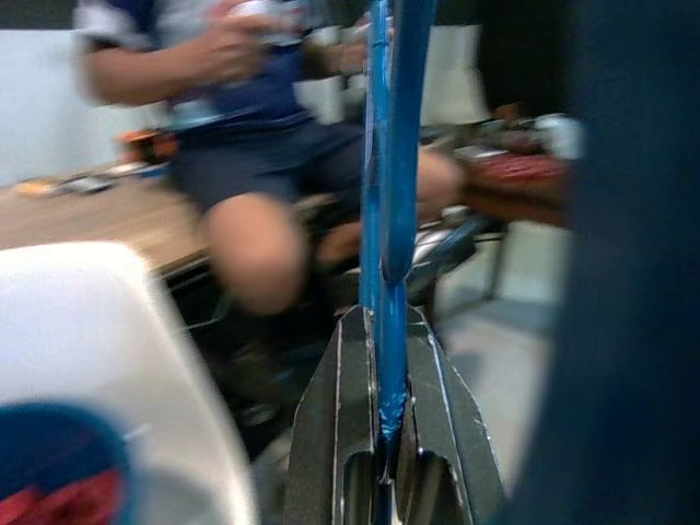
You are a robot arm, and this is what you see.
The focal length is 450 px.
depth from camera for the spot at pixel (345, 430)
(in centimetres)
6.8 centimetres or so.

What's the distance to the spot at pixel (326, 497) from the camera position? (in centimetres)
6.1 centimetres, roughly.

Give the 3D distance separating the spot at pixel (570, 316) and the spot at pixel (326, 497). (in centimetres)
About 4.5 centimetres apart.

